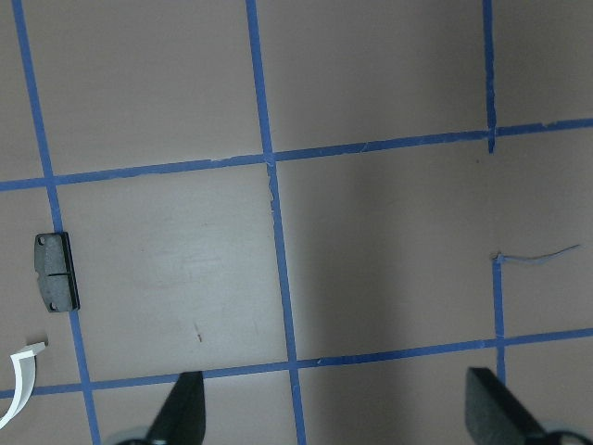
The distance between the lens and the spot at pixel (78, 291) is 48.1 cm.
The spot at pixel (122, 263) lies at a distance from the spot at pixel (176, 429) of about 39.9 cm.
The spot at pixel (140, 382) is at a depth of 49.7 cm.
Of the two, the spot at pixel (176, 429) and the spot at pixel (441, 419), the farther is the spot at pixel (441, 419).
